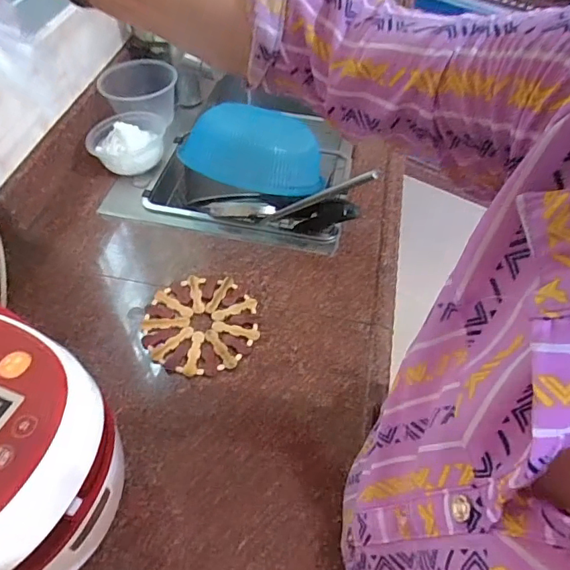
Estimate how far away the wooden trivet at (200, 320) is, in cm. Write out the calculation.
Endpoints: (140, 328), (259, 328)
Real span ≈ 16.6 cm
Apparent span = 259 − 140 = 119 px
Focal length ≈ 470 px
Depth = focal length × real span ÷ apparent span = 470 × 16.6 ÷ 119 = 65.6 cm
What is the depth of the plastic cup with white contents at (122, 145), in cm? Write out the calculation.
Endpoints: (84, 143), (164, 143)
Real span ≈ 14.3 cm
Apparent span = 164 − 84 = 80 px
Depth = focal length × real span ÷ apparent span = 470 × 14.3 ÷ 80 = 84.0 cm
